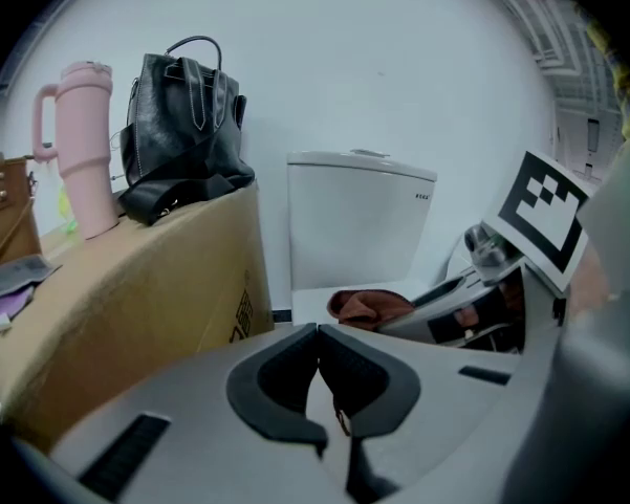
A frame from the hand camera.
**Pixel (389,145) and the rounded white tank at pixel (357,219): distance? Measure in centimeters.**
35.3

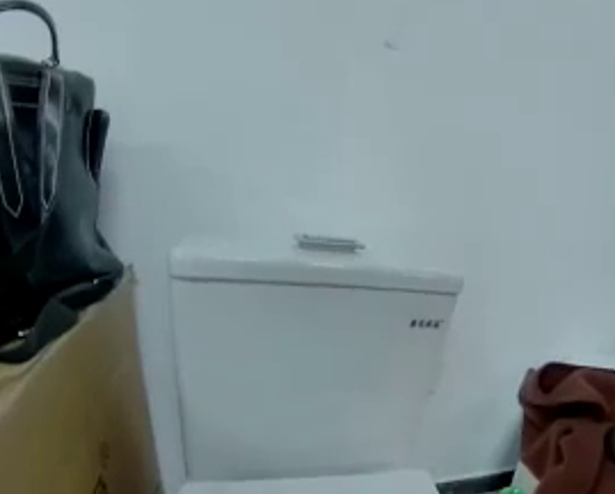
**Pixel (277,200) and pixel (259,158): distance? Measure in centimeters.**
7.0

